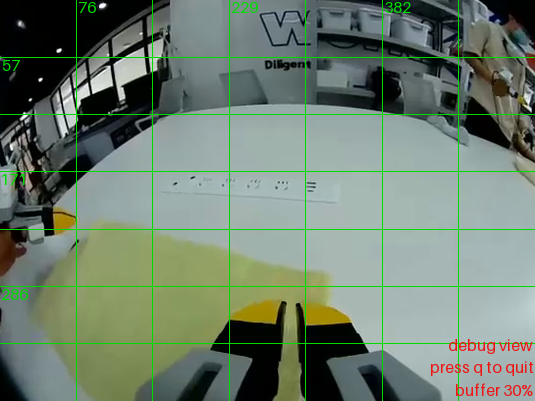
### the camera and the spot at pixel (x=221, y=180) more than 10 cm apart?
Yes.

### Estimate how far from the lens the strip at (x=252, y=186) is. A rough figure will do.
31 cm.

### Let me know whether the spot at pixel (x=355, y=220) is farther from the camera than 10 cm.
Yes.

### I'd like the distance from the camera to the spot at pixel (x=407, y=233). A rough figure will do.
20 cm.

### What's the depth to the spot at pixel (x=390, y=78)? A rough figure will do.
141 cm.

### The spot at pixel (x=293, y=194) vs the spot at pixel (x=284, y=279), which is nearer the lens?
The spot at pixel (x=284, y=279).

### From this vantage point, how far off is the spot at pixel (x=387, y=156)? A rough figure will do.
36 cm.

